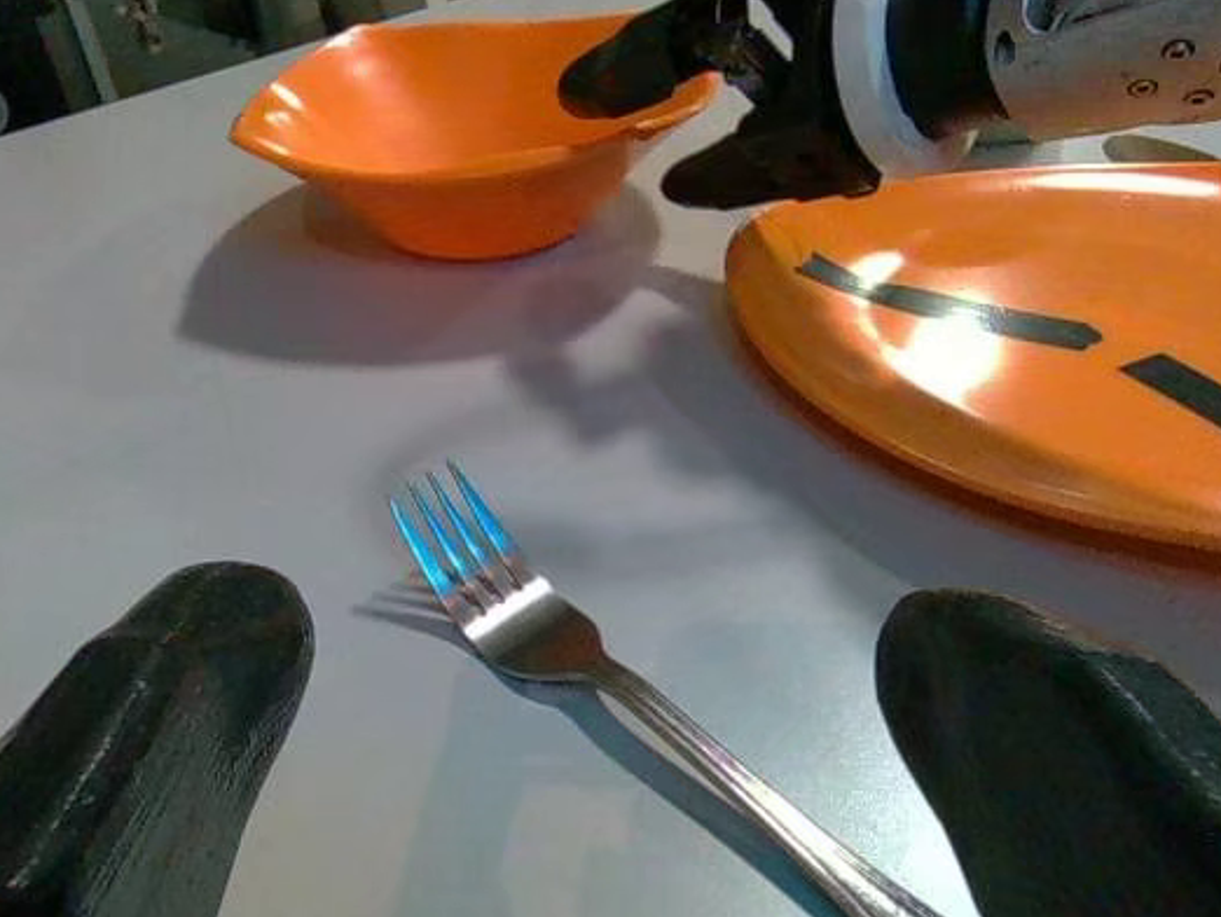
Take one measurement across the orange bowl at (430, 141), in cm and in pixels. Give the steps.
Real size ~ 15.1 cm
Opposite edges: (249, 150), (665, 131)
Apparent size = sqrt((665 - 249)**2 + (150 - 131)**2) = 416 px
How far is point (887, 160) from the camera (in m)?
0.26
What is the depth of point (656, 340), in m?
0.32
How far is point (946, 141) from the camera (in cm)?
25.4
